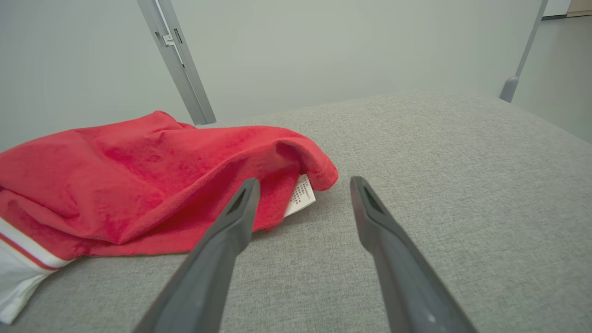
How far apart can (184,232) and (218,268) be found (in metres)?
0.15

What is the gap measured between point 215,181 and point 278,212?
2.14 inches

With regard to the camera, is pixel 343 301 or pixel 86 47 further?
pixel 86 47

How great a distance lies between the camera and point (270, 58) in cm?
61.7

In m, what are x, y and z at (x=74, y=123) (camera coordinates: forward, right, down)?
(0.681, -0.688, -0.131)

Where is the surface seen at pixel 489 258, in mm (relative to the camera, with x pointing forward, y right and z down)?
(154, 134, 64)

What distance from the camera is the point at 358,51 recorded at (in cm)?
62.0

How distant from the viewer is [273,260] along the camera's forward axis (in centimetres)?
17.5

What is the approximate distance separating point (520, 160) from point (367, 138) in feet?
0.50

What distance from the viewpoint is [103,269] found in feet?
0.61

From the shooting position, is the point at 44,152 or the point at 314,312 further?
the point at 44,152

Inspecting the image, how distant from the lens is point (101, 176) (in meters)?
0.21

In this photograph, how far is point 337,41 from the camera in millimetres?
602

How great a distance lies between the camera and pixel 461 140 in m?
0.26

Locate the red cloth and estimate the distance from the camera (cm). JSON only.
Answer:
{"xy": [138, 185], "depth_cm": 22.0}

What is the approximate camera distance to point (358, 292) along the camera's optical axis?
0.491 ft

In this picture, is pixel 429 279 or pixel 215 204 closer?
pixel 429 279

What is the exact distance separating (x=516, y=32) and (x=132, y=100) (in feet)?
3.66
